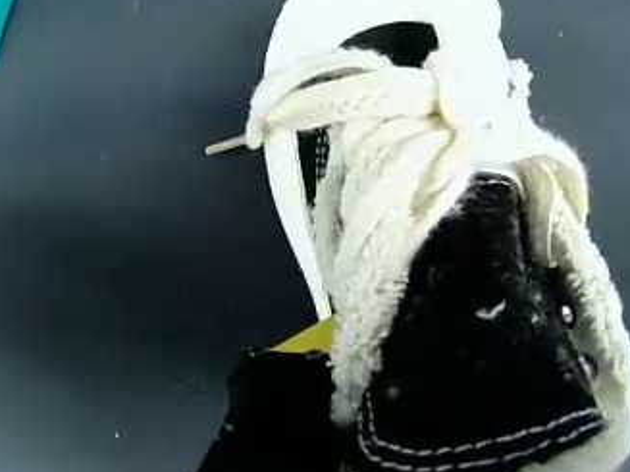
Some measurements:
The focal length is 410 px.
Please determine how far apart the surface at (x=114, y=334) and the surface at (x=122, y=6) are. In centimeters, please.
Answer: I'd say 16.3 cm.
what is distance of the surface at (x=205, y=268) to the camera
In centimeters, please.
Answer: Looks like 17.6 cm.
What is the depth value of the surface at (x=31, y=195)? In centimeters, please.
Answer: I'd say 17.5 cm.
